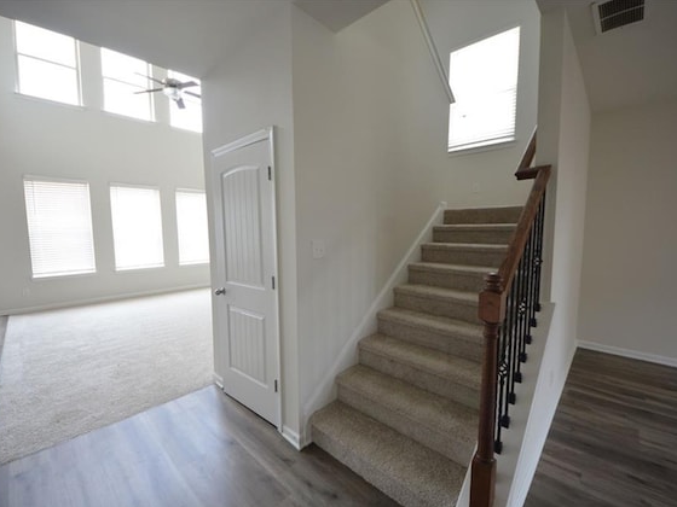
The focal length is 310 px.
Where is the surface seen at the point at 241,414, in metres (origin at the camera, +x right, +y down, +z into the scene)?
(-0.78, 1.29, 2.46)

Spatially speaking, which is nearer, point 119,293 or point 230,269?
point 230,269

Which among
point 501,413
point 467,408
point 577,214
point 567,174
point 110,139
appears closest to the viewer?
point 501,413

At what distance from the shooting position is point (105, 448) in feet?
6.78

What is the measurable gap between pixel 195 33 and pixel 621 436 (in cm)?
412

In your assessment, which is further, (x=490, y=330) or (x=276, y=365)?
(x=276, y=365)

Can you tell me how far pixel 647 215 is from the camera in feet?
11.4

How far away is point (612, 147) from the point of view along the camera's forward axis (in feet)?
11.9

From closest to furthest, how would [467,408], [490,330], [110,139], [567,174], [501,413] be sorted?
[490,330]
[501,413]
[467,408]
[567,174]
[110,139]

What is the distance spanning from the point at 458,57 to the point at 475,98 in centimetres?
68

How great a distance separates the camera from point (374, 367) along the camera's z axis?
242cm

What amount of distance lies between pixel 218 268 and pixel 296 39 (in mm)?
1852

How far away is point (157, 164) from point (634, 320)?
27.8ft

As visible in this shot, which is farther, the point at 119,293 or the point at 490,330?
the point at 119,293

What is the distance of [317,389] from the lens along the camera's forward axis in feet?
7.21

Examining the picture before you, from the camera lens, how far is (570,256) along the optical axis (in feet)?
9.32

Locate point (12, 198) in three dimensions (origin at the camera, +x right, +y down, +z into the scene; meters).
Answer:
(-5.53, -0.93, 5.18)

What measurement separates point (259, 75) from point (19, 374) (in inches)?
147

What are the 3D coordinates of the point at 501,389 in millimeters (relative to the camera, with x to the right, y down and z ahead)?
(805, 677, 1562)

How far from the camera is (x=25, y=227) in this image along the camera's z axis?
5333 millimetres

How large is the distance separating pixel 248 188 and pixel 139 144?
5.84 m

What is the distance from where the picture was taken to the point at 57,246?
566cm

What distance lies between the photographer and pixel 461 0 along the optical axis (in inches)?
172
